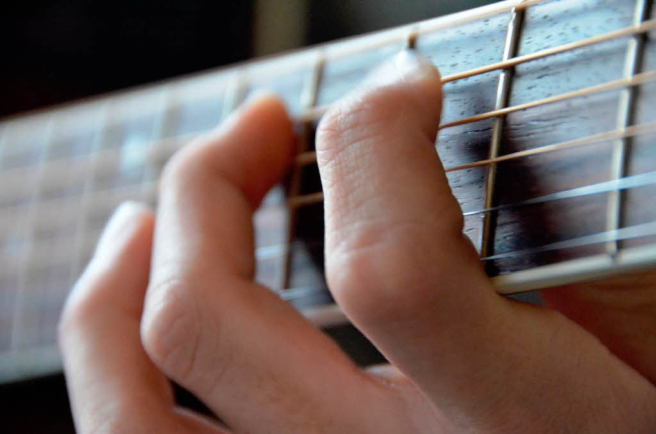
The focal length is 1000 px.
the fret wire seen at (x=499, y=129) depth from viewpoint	16.5 cm.
